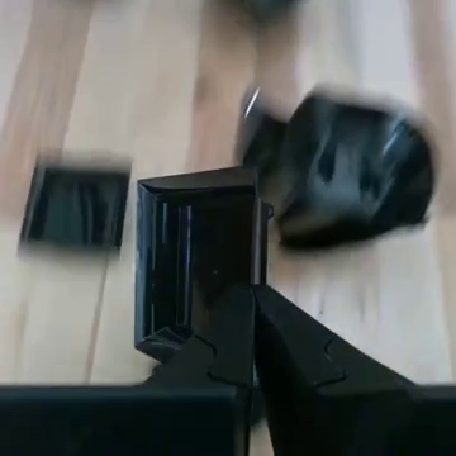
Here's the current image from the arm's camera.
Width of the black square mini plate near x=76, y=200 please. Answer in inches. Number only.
2.4
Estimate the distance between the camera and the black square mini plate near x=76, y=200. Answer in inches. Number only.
10.6
